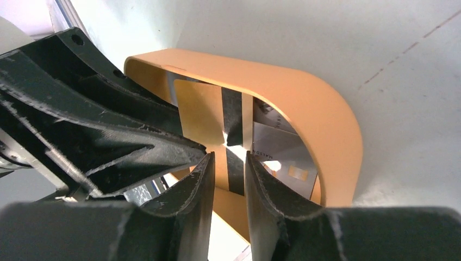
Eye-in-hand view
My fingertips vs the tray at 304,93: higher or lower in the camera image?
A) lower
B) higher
A) lower
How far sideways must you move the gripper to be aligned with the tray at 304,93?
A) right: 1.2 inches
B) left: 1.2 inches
A) right: 1.2 inches
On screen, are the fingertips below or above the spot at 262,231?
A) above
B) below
A) above
